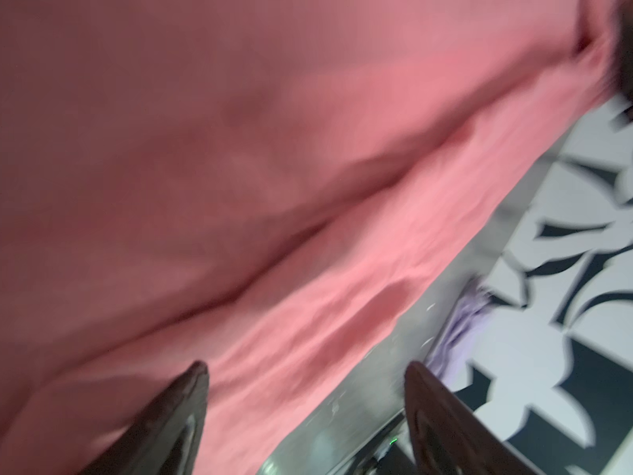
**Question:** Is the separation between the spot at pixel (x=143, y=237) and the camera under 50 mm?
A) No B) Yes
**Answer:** A)

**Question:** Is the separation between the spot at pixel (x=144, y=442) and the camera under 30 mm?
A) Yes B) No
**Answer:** B)

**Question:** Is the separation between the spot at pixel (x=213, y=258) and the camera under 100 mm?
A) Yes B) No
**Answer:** A)

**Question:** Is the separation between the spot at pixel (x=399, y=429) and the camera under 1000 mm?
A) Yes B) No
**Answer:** A)

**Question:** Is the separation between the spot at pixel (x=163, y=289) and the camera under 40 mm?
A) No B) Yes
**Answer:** A)

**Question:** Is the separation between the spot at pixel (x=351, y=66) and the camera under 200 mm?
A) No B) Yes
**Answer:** B)

